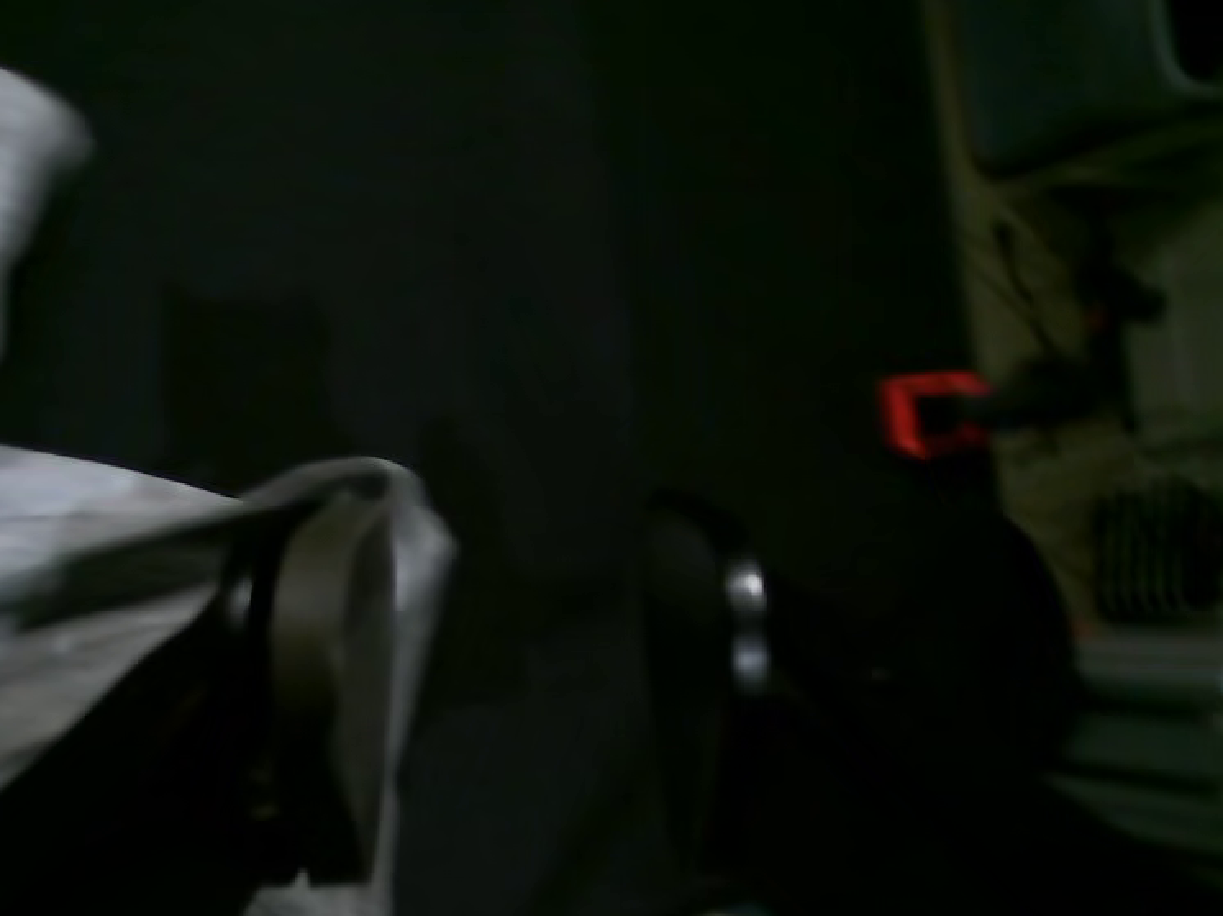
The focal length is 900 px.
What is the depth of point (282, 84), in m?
0.262
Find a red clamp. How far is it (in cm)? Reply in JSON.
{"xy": [932, 430], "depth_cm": 38.7}
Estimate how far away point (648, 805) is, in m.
0.311
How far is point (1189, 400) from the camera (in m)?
2.056
